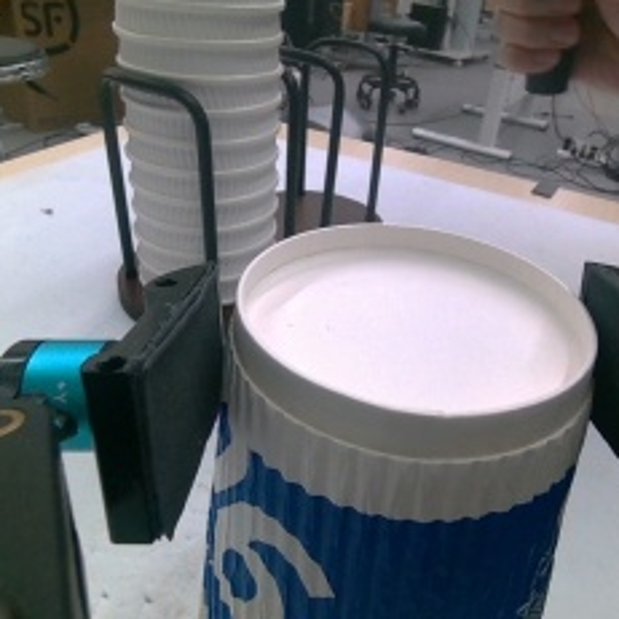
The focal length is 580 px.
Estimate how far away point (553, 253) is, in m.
0.45
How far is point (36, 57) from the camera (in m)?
1.36
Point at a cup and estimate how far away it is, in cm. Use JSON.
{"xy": [411, 446], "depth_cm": 7.2}
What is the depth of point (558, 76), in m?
0.32
